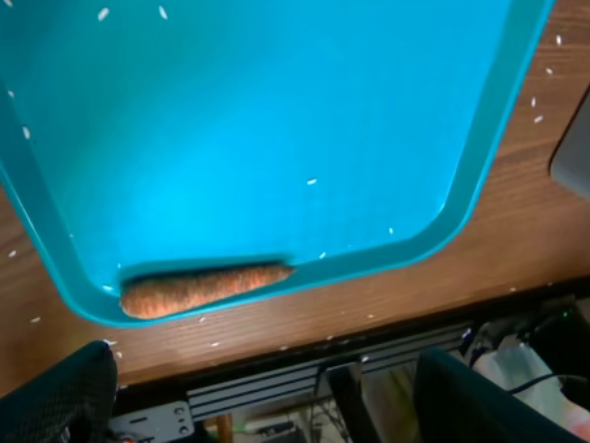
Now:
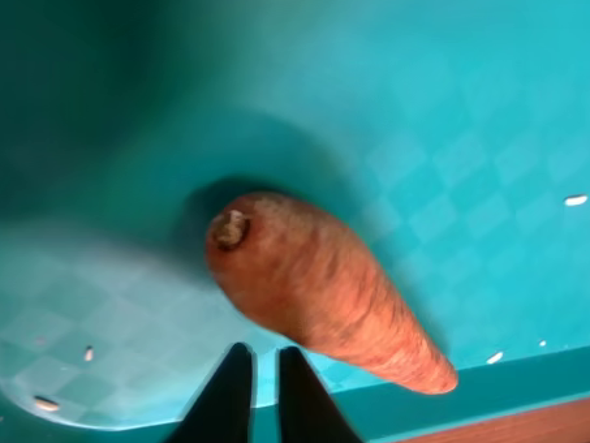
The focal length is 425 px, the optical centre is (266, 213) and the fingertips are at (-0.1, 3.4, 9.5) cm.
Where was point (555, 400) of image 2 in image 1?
[365, 272]
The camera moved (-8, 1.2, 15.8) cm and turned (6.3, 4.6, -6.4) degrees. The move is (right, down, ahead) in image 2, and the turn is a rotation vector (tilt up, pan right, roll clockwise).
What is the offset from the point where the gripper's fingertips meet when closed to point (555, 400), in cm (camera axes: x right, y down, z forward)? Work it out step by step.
Same point in image 1: (365, 272)
Lens distortion: small
With the camera's turn undone = (365, 272) rotated by (-6.3, -4.6, 6.4) degrees = (322, 328)
Shift in x = 322 - 555 = -233 px
Pixels from centre = 322 - 266 = 56 px
Depth = (focal length × move right - pixels from centre × move ahead) / shift = (425 × (-8) - 56 × 15.8) / (-233) = (-3400 - 884.8) / (-233) = -4284.8 / (-233) = 18.4 cm
Right of the camera ≈ 12.7 cm
Down from the camera ≈ 8.2 cm
From the fingertips = (right, down, depth) - fingertips = (12.7, 8.2, 18.4) - (-0.1, 3.4, 9.5) = (12.8, 4.8, 8.9) cm
Would the fingertips close on that exact spot? no
